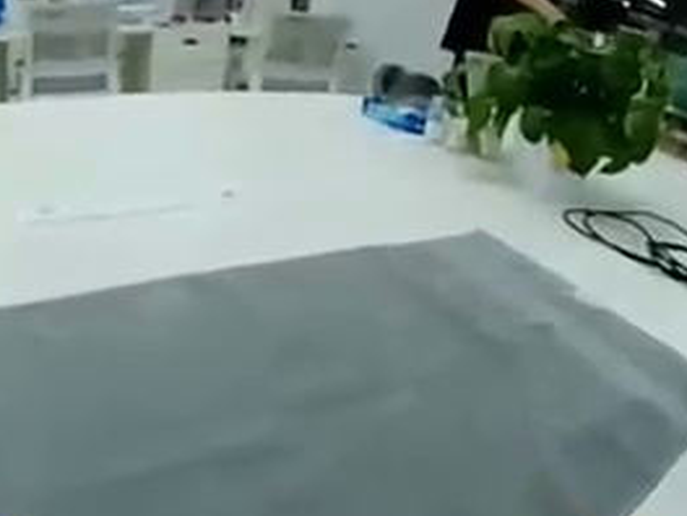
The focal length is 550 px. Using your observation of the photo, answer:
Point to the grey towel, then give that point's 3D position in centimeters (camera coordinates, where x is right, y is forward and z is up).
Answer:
[191, 493], at (-7.7, 25.3, -11.8)

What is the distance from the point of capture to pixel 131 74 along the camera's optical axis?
2624 millimetres

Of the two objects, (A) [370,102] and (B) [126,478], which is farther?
(A) [370,102]

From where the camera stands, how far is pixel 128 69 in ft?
8.561

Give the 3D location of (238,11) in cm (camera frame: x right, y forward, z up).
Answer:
(-68.1, 334.2, 162.6)

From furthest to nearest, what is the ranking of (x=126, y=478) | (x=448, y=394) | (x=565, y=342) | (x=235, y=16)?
(x=235, y=16)
(x=565, y=342)
(x=448, y=394)
(x=126, y=478)

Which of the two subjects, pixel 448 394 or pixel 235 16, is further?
pixel 235 16

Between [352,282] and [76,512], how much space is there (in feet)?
0.996

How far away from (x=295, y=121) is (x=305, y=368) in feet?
2.311

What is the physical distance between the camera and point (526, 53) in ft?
2.607

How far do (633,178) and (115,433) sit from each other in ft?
3.919

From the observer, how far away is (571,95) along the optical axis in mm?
745

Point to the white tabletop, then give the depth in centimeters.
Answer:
[35,194], 54.7 centimeters

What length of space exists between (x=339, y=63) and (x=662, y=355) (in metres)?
2.845

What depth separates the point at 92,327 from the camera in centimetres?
36.0

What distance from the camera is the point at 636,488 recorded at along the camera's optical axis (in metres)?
0.298

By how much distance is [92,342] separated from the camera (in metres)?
0.343

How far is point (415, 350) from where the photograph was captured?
0.400 meters

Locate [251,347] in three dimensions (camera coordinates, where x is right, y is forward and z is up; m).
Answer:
(-0.063, 0.372, -0.061)
